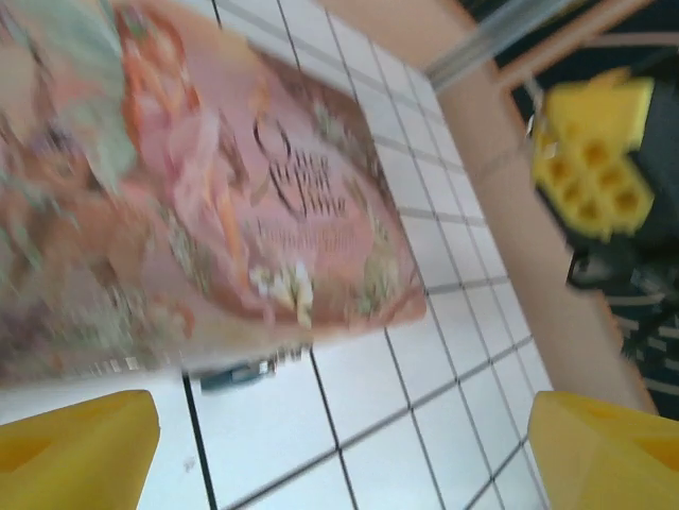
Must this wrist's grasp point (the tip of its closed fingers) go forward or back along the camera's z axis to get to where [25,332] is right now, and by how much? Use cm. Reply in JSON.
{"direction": "forward", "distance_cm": 1.9}

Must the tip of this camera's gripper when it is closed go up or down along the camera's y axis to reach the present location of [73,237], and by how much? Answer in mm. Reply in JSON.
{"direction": "up", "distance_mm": 40}

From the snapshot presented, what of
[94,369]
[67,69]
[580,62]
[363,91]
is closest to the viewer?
[94,369]

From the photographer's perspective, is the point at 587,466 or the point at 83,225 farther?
the point at 83,225

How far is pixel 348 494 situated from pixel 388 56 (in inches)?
24.59

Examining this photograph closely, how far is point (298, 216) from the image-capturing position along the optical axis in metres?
0.221

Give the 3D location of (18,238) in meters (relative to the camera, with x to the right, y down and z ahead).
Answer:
(-0.092, -0.005, 0.120)

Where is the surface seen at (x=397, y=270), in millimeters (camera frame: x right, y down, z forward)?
(39, 8, 271)

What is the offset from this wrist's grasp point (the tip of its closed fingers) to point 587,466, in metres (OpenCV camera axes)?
(0.043, 0.003, -0.020)

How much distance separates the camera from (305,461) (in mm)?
267

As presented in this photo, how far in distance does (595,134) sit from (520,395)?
47.1cm

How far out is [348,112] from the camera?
0.306m

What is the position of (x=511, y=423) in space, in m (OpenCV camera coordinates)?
(0.210, 0.200, 0.502)

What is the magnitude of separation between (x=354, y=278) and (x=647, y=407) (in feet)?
2.054

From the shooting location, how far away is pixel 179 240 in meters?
0.162

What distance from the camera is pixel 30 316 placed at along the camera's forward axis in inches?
4.53

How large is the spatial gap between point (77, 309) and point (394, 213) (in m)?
0.213

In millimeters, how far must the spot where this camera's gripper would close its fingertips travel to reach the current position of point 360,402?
244

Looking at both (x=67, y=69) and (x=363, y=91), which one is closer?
(x=67, y=69)

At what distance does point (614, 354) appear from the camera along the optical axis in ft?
2.099

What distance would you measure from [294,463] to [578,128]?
0.238m

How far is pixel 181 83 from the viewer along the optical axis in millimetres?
193

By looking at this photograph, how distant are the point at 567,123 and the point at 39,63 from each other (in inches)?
7.89

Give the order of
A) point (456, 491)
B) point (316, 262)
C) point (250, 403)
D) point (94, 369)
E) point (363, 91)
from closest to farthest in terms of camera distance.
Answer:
point (94, 369) → point (316, 262) → point (250, 403) → point (456, 491) → point (363, 91)

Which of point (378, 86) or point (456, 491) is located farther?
point (378, 86)

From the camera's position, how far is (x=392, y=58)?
2.232 ft

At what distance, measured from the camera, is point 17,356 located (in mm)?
110
